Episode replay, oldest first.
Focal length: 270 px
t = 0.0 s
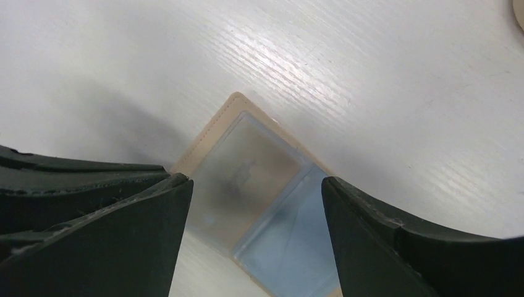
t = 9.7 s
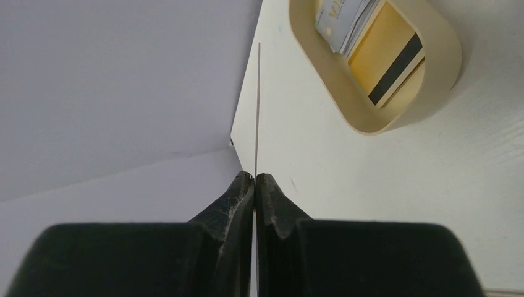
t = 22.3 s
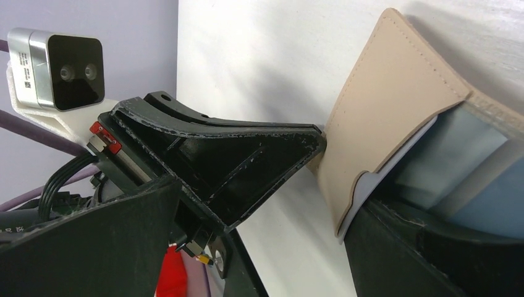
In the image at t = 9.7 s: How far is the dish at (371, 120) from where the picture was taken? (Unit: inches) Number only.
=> 9.7
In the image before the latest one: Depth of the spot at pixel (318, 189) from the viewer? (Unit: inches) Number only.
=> 15.7
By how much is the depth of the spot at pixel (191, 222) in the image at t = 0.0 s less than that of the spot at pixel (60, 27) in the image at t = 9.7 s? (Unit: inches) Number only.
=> 6.6
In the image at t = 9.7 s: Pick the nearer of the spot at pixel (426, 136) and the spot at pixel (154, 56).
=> spot at pixel (426, 136)
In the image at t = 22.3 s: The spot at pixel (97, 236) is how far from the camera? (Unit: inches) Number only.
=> 3.0
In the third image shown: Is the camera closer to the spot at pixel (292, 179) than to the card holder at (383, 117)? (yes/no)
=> No.
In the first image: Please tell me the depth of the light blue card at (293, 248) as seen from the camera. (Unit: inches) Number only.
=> 8.0
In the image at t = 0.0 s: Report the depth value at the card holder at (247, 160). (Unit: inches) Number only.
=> 7.9
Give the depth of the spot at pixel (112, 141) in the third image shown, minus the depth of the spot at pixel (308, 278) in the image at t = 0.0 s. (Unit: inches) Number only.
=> -2.2
